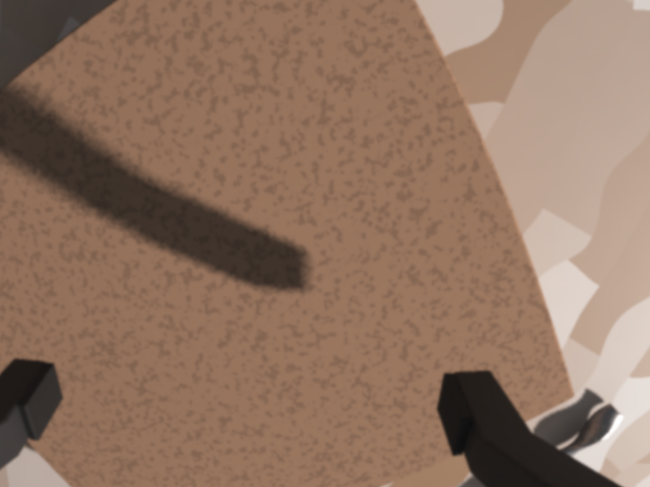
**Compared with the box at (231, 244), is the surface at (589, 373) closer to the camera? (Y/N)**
N.

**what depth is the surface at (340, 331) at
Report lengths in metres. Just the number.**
0.130

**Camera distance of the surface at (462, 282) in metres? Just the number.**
0.126

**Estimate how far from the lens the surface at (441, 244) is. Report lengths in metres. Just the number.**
0.122

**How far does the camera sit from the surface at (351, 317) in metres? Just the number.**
0.128

